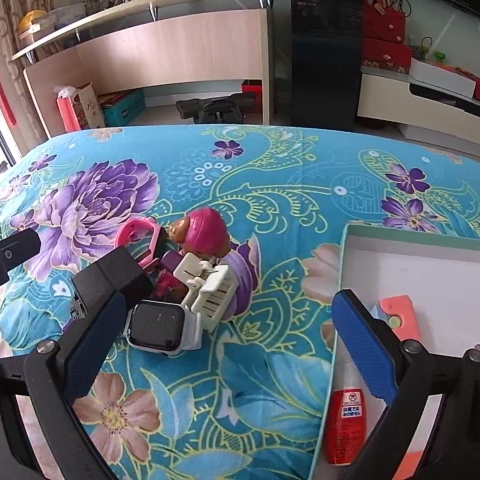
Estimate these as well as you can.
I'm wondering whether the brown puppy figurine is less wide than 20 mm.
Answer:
no
